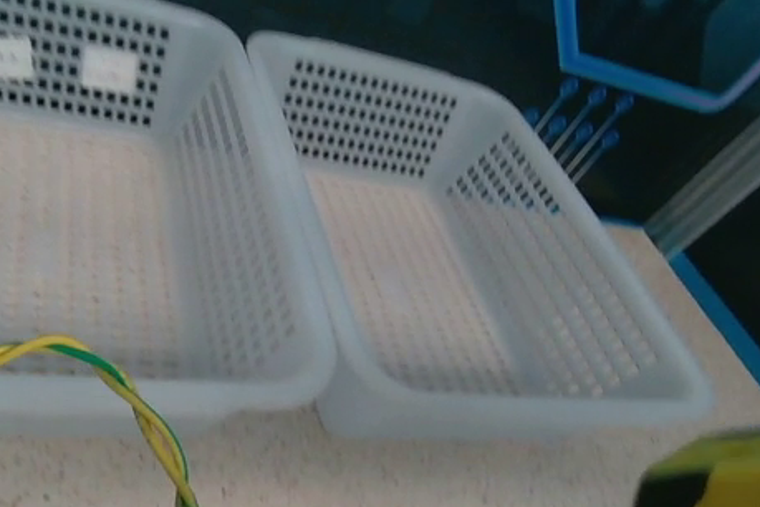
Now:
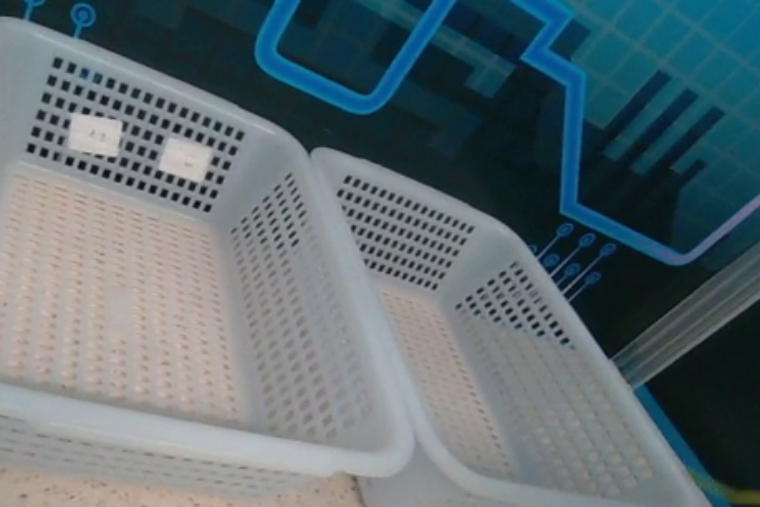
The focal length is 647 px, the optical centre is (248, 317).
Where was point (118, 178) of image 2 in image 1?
[41, 102]
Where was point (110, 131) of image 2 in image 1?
[18, 51]
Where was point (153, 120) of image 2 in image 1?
[63, 30]
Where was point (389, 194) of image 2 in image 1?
[351, 75]
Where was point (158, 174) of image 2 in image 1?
[83, 92]
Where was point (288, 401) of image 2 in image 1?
[224, 326]
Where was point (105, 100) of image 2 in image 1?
[4, 16]
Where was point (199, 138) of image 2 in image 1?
[120, 43]
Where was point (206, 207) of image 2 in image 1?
[144, 121]
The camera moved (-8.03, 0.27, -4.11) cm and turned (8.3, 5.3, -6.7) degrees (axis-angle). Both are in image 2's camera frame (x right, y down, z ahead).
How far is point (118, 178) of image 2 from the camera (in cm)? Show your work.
Same point in image 1: (41, 102)
Lens distortion: small
With the camera's turn undone = (41, 102) rotated by (-8.3, -5.3, 6.7) degrees = (4, 171)
Shift in x = 4 - 118 = -114 px
Pixels from centre = 4 - 248 = -244 px
Depth = (focal length * move right - pixels from centre * move ahead) / shift = (647 * (-8.03) - (-244) * (-4.11)) / (-114) = (-5195.41 - 1002.84) / (-114) = -6198.25 / (-114) = 54.4 cm
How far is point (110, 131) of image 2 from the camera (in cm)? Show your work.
Same point in image 1: (18, 51)
Lens distortion: small
With the camera's turn undone = (18, 51) rotated by (-8.3, -5.3, 6.7) degrees = (-11, 120)
Shift in x = -11 - 110 = -121 px
Pixels from centre = -11 - 248 = -259 px
Depth = (focal length * move right - pixels from centre * move ahead) / shift = (647 * (-8.03) - (-259) * (-4.11)) / (-121) = (-5195.41 - 1064.49) / (-121) = -6259.9 / (-121) = 51.7 cm
